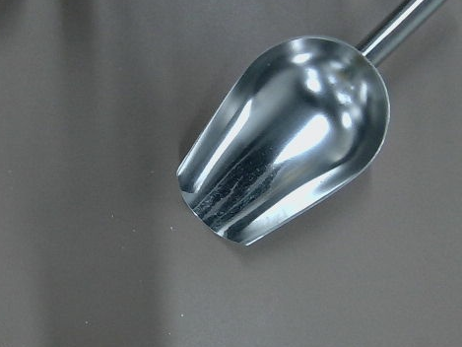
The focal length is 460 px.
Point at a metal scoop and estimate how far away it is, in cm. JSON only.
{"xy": [297, 128], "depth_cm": 29.8}
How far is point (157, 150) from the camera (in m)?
0.329
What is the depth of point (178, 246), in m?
0.329
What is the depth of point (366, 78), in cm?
27.3
